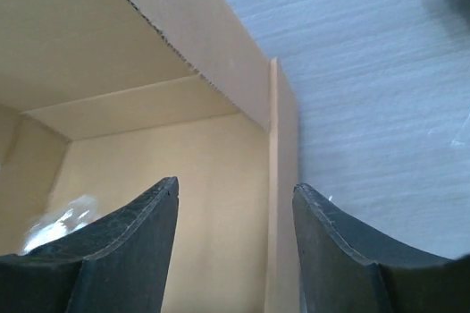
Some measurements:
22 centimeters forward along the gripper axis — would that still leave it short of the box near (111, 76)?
Nope.
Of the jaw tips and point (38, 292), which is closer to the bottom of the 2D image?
Point (38, 292).
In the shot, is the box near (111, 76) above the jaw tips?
Yep.
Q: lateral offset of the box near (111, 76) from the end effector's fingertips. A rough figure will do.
Left by 4 inches.
